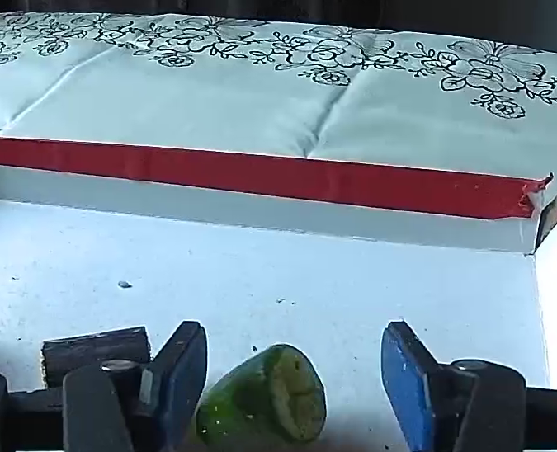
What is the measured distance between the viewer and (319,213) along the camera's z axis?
0.858 feet

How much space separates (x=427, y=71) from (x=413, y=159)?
4.49 inches

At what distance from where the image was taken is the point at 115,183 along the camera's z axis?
0.277 m

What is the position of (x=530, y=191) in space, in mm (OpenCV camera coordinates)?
(103, -13, 239)

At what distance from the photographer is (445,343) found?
0.217 m

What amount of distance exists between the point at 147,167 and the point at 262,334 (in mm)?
96

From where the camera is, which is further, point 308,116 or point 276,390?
point 308,116

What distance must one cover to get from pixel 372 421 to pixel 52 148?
0.190 metres

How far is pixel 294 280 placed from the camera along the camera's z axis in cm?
24.6

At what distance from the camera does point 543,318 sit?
0.221 meters

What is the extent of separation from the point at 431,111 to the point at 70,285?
0.237 meters

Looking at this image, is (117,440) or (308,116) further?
(308,116)

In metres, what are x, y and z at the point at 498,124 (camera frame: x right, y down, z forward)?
(0.135, -0.062, 0.359)

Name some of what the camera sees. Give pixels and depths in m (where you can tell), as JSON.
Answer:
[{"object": "eggplant slice", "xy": [95, 350]}, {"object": "tray", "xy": [219, 167], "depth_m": 0.265}]

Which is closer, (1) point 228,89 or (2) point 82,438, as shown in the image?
(2) point 82,438

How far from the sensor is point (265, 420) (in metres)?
0.144

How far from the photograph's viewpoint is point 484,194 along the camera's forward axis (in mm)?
245

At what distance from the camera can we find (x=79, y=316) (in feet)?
0.760
